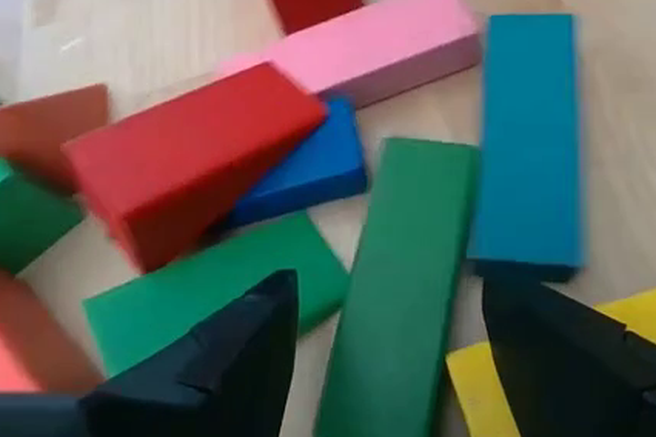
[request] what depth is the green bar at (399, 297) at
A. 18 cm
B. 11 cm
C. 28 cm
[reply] B.
